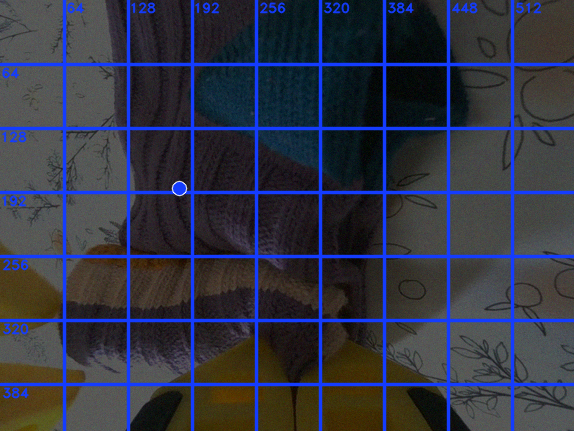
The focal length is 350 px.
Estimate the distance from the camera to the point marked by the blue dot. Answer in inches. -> 3.3 inches
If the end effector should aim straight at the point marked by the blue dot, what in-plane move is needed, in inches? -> Left 1.1 inches, up 1.6 inches
